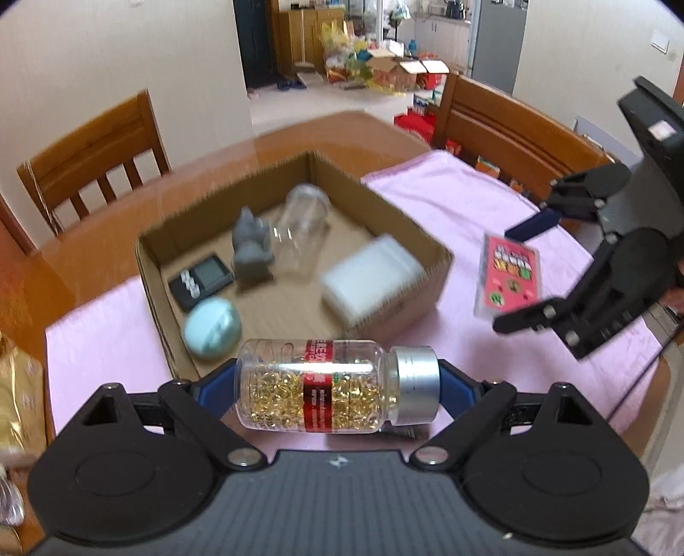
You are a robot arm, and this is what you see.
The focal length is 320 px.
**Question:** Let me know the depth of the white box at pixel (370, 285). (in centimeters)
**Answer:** about 28.1 cm

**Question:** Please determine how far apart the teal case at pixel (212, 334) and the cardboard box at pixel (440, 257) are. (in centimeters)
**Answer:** about 22.0 cm

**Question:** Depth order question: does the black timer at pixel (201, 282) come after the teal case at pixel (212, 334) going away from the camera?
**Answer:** yes

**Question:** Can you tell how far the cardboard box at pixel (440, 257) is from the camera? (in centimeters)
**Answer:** about 28.2 cm

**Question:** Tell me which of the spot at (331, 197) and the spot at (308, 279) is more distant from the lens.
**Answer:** the spot at (331, 197)

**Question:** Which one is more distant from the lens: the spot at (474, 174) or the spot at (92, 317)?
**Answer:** the spot at (474, 174)

